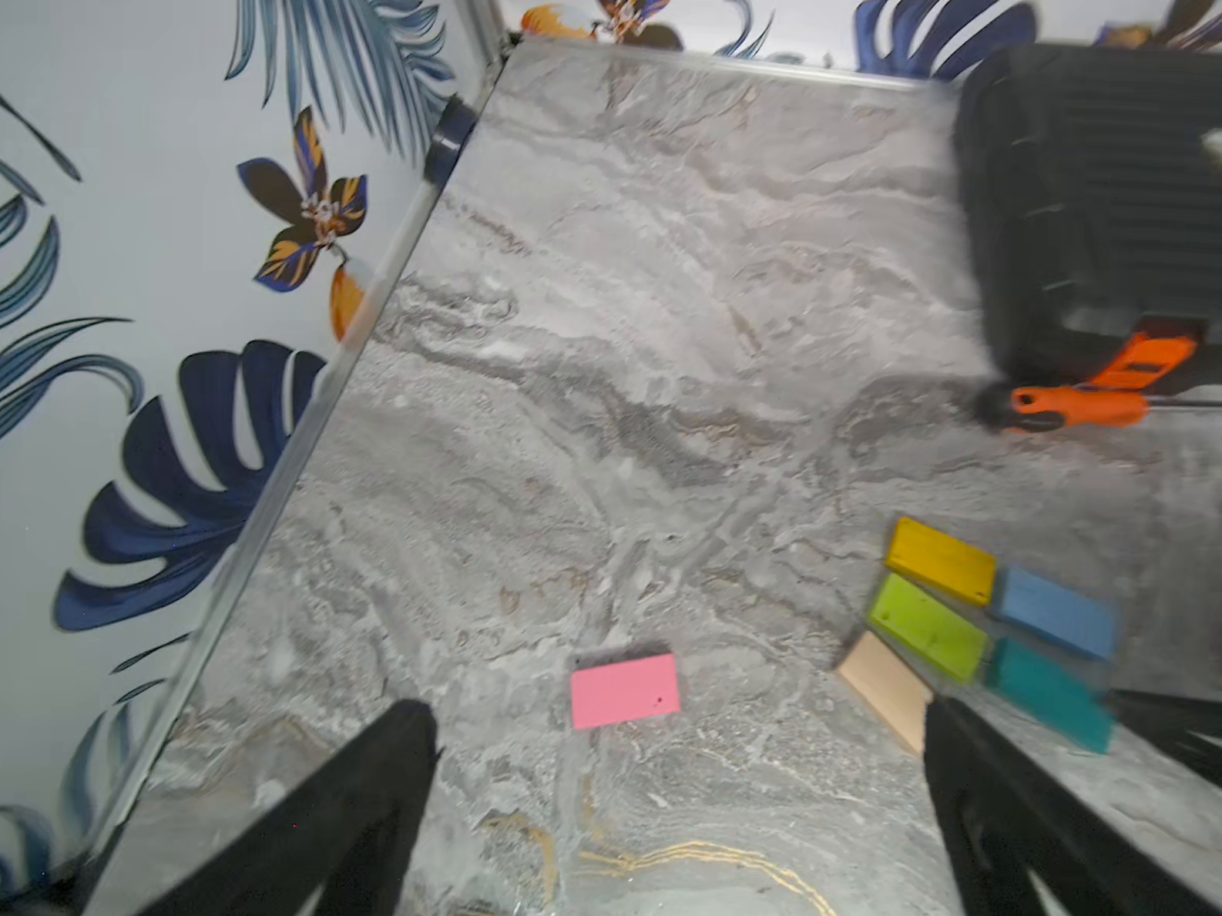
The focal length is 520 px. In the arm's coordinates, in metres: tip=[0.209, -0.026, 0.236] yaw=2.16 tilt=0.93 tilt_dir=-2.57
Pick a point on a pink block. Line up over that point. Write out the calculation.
Pink block: pixel (626, 689)
Where the gripper would land: (672, 715)
Error right in the image: about -0.026 m
Error up in the image: about 0.013 m
Image right, in the arm's axes = (cos(yaw), sin(yaw)) = (cos(2.16), sin(2.16)) = (-0.556, 0.831)
Image up, in the arm's axes = (-sin(yaw), cos(yaw)) = (-0.831, -0.556)
Move = error right * image right + error up * image up = -0.026 * (-0.556, 0.831) + 0.013 * (-0.831, -0.556) = (0.004, -0.029) m
New position = tip + move = (0.209, -0.026) + (0.004, -0.029) = (0.213, -0.055) m
Length of the move = sqrt(0.004^2 + (-0.029)^2) = 0.029 m
Lined up before moving (within 0.02 m)? 0.029 >= 0.02, so no
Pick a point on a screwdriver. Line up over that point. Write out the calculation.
Screwdriver: pixel (1072, 406)
Where the gripper would land: (672, 715)
Error right in the image: about 0.273 m
Error up in the image: about 0.177 m
Image right, in the arm's axes = (cos(yaw), sin(yaw)) = (cos(2.16), sin(2.16)) = (-0.556, 0.831)
Image up, in the arm's axes = (-sin(yaw), cos(yaw)) = (-0.831, -0.556)
Move = error right * image right + error up * image up = 0.273 * (-0.556, 0.831) + 0.177 * (-0.831, -0.556) = (-0.299, 0.128) m
New position = tip + move = (0.209, -0.026) + (-0.299, 0.128) = (-0.090, 0.102) m
Length of the move = sqrt((-0.299)^2 + 0.128^2) = 0.325 m
Lined up before moving (within 0.02 m)? 0.325 >= 0.02, so no
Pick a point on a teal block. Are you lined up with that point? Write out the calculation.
Teal block: pixel (1048, 695)
Where the gripper would land: (672, 715)
Error right in the image: about 0.214 m
Error up in the image: about 0.010 m
Image right, in the arm's axes = (cos(yaw), sin(yaw)) = (cos(2.16), sin(2.16)) = (-0.556, 0.831)
Image up, in the arm's axes = (-sin(yaw), cos(yaw)) = (-0.831, -0.556)
Move = error right * image right + error up * image up = 0.214 * (-0.556, 0.831) + 0.010 * (-0.831, -0.556) = (-0.127, 0.172) m
New position = tip + move = (0.209, -0.026) + (-0.127, 0.172) = (0.082, 0.146) m
Length of the move = sqrt((-0.127)^2 + 0.172^2) = 0.214 m
Lined up (within 0.02 m)? 0.214 >= 0.02, so no
